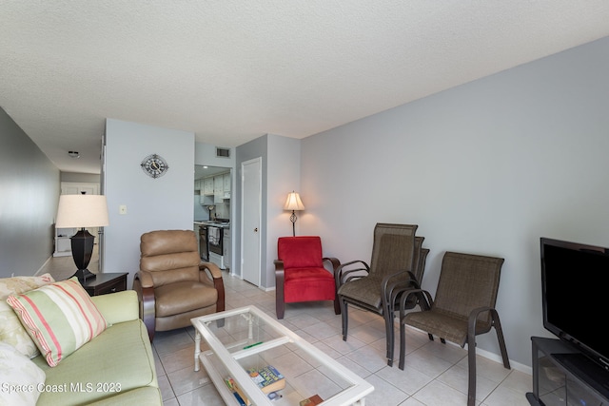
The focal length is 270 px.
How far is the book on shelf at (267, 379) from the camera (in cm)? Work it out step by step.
Opposite edges: (255, 383), (282, 375)
Actual size ≈ 17.0 cm
Size in the image = √((282 − 255)² + (383 − 375)²) = 28 px
Depth = focal length × actual size ÷ size in the image = 270 × 17.0 ÷ 28 = 163.9 cm
